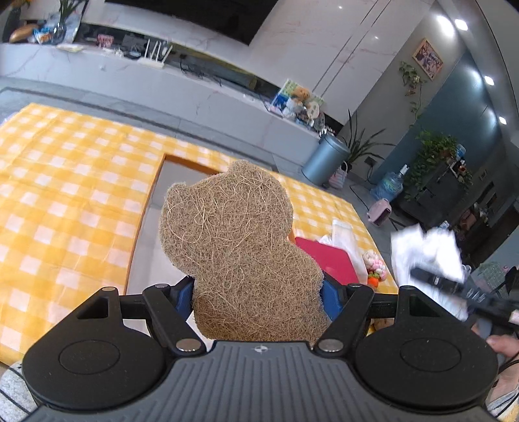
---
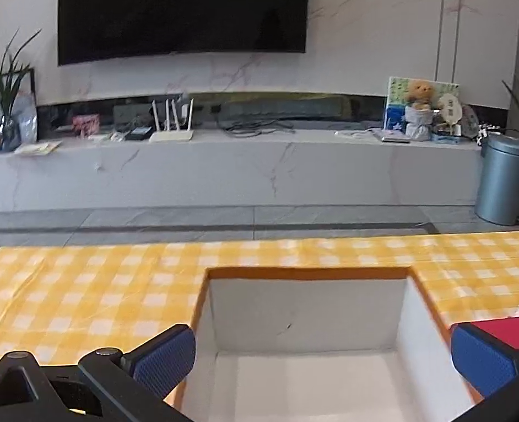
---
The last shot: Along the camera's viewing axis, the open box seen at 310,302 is 41 cm out.
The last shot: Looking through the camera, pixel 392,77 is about 186 cm away.
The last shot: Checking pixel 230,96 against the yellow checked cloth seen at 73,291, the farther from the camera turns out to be pixel 230,96.
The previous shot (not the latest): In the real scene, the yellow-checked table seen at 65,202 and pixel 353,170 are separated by 266 cm, point to point.
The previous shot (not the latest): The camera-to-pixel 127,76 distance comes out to 128 cm.
